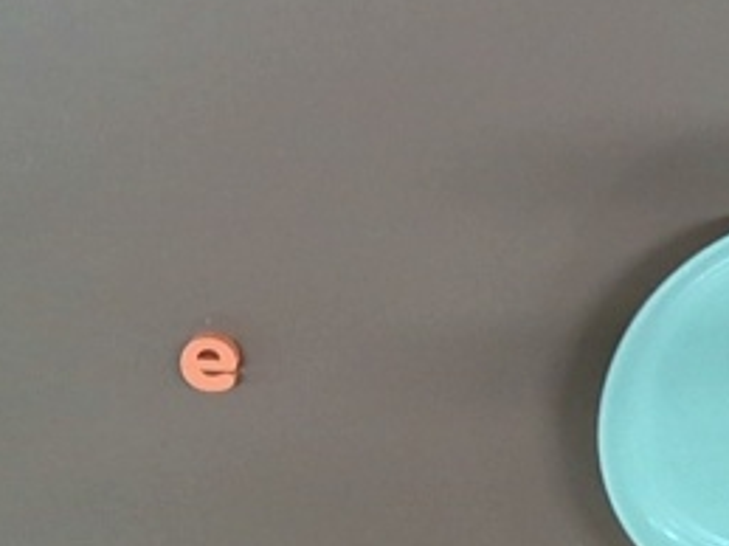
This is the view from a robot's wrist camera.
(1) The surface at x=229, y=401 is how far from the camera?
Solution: 0.505m
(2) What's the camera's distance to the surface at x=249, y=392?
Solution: 0.504m
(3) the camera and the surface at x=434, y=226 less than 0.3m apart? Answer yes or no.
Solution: no
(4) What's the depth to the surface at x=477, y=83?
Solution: 0.459m
